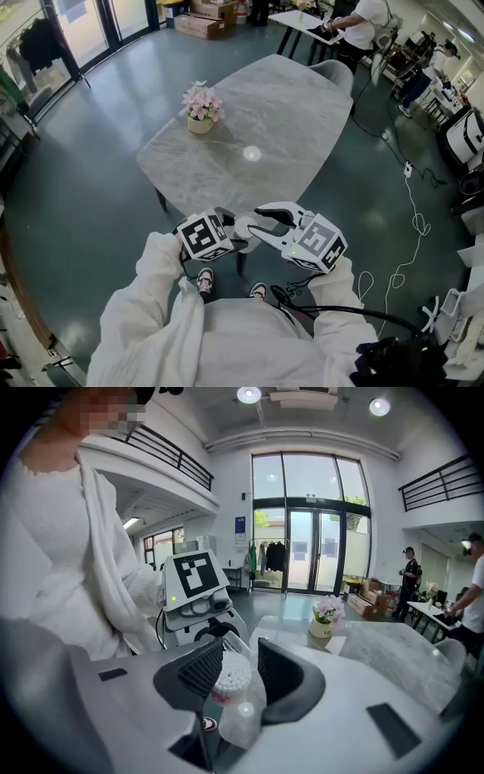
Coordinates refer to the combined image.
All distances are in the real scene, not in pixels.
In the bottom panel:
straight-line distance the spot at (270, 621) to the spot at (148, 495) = 3.0 m
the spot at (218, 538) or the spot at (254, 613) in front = The spot at (254, 613)
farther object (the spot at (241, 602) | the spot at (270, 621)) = The spot at (241, 602)
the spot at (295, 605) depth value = 2.4 m
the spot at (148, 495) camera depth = 1.6 m
